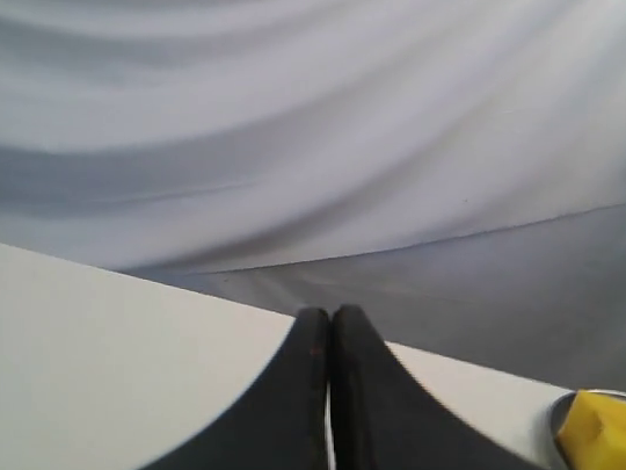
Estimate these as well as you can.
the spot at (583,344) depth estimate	51.7in
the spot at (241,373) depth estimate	25.0in
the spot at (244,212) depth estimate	46.6in
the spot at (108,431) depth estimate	20.6in
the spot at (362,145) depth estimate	44.5in
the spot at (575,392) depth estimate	28.0in
